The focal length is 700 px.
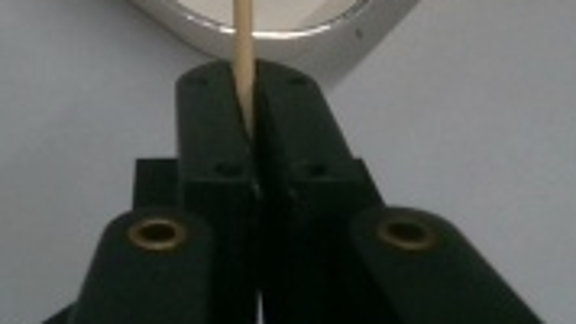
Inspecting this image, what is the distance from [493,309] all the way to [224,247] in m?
0.028

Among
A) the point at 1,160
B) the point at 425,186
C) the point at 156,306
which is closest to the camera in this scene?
the point at 156,306

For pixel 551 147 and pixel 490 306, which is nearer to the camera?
pixel 490 306

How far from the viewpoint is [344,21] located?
16.2cm

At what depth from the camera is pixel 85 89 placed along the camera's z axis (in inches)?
6.22

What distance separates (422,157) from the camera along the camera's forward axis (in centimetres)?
17.0

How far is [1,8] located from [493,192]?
0.124m

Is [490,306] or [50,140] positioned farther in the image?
[50,140]

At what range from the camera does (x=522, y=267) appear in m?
0.161

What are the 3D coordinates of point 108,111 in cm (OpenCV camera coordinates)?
(-4.1, -1.1, 15.6)

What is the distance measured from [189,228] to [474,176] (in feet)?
0.368

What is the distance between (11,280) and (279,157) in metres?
0.077

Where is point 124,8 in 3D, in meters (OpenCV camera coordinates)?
(-0.042, -0.039, 0.172)

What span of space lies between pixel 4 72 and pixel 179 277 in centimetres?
11.1

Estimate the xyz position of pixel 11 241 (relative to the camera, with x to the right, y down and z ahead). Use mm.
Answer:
(-55, 16, 136)

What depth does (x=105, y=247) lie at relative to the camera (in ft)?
0.221

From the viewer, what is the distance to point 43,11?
6.55 inches

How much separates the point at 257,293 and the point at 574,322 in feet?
0.322

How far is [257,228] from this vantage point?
7.9 centimetres

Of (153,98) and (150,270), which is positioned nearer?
(150,270)

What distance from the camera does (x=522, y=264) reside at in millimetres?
161

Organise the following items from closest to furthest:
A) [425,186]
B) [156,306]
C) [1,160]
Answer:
[156,306] → [1,160] → [425,186]

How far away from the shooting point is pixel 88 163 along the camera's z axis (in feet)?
0.487
